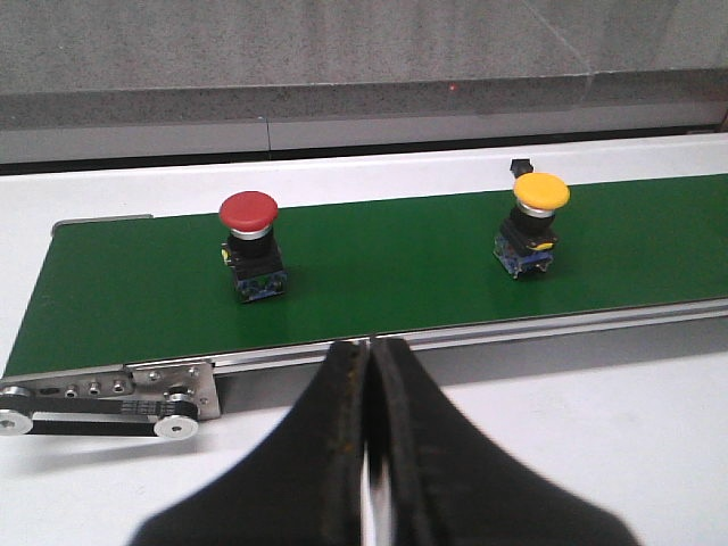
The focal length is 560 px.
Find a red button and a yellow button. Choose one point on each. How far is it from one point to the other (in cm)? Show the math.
Red button: at (248, 211), depth ≈ 36.3 cm
Yellow button: at (539, 190), depth ≈ 38.7 cm
Offset across the image ≈ 19.7 cm
Depth offset = 38.7 - 36.3 = 2.4 cm
Total distance = √(offset across the image² + depth offset²) = √(19.7² + 2.4²) = 19.8 cm
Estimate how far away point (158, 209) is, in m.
0.584
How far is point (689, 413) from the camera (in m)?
0.423
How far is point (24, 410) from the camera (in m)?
0.335
